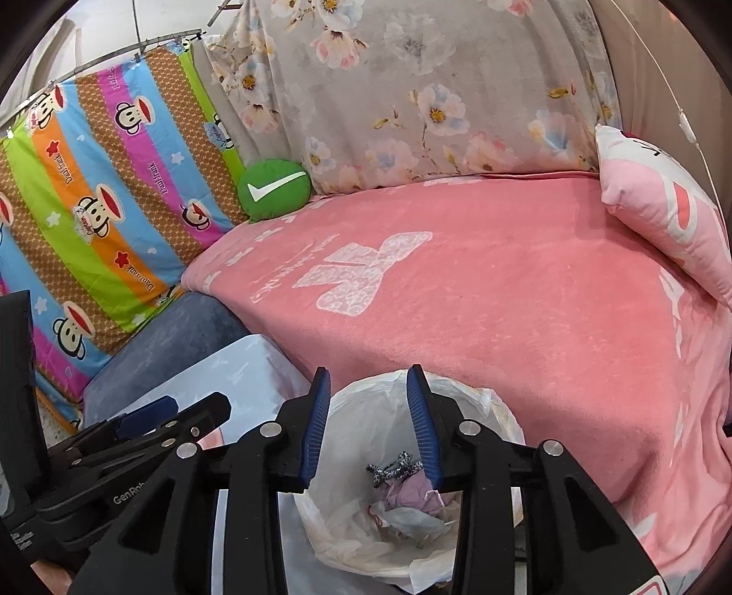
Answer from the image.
Give an estimate of the distance between the surface at (314, 338) and the pale grey-blue cloth near (412, 517). Roughly is fine.
Answer: roughly 33 cm
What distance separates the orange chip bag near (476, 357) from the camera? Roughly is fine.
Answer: not in this picture
Is the separation between the white plastic bag and the camera under 40 cm?
Answer: yes
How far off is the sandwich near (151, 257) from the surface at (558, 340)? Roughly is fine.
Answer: not in view
How far from the camera would you say the leopard-print strip near (394, 467) is? Roughly is fine.
Answer: roughly 42 cm
